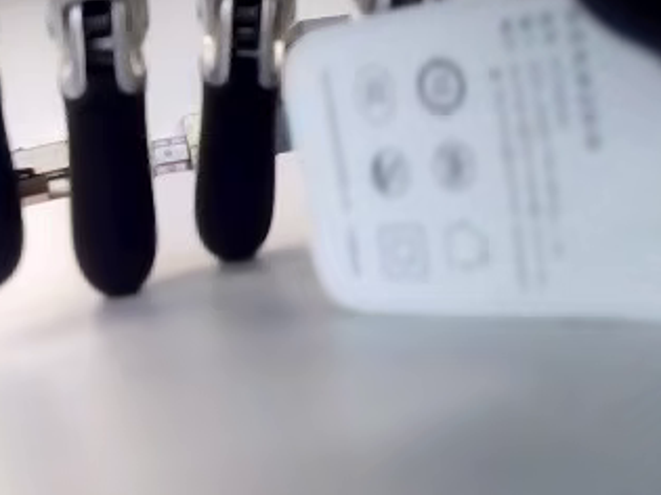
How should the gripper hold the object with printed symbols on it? Firmly but gently, by its sides.
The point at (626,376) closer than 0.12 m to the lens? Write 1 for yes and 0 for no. 1
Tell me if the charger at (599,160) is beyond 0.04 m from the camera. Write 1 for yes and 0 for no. 1
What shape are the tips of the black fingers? The tips of the black fingers are rounded.
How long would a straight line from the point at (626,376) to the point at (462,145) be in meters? ~0.03 m
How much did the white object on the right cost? Can't tell from the photo.
